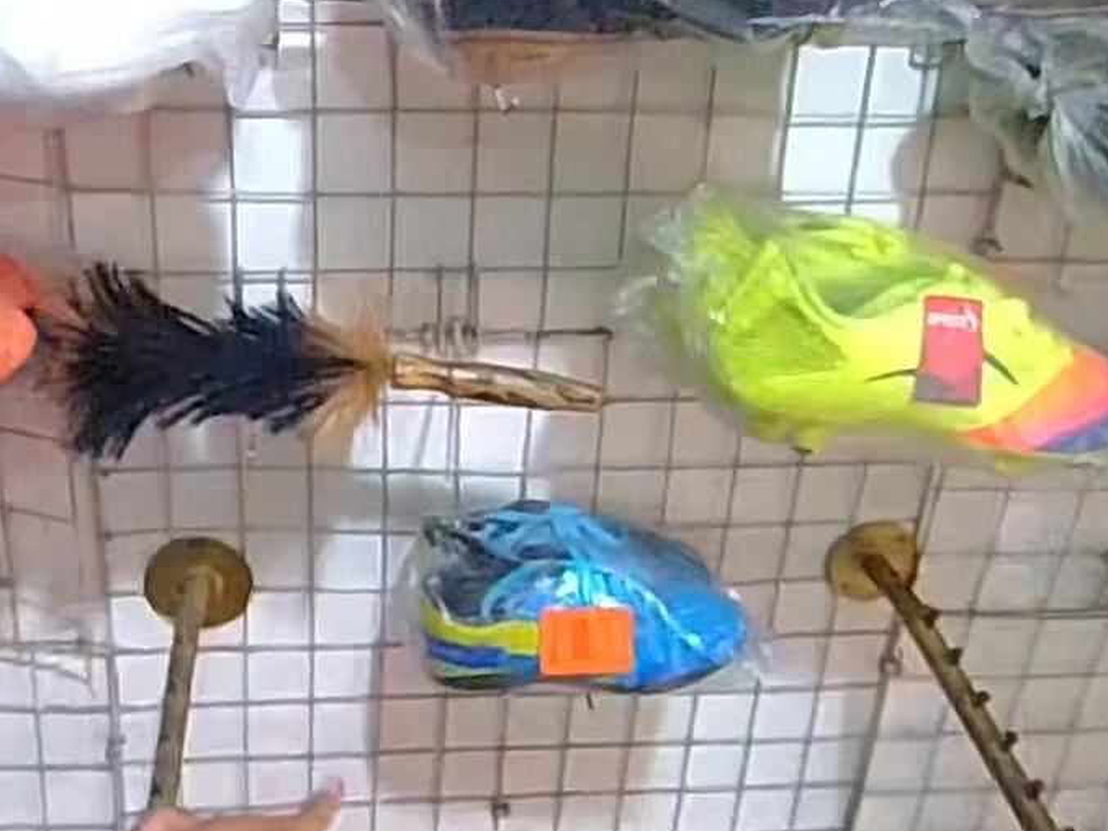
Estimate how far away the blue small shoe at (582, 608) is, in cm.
74.2
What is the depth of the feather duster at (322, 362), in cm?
66.0
